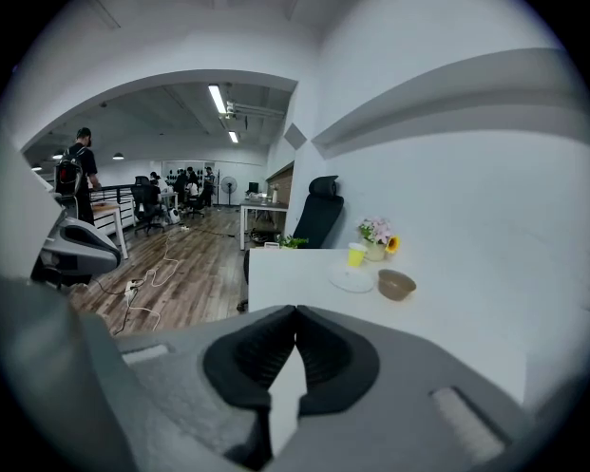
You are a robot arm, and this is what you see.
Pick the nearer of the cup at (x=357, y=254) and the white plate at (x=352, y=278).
white plate

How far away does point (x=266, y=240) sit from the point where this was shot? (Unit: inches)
106.1

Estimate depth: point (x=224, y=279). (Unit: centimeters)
148.8

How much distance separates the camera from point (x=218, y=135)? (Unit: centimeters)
407.8

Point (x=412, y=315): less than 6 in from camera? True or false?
false

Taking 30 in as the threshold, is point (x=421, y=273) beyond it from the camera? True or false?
false

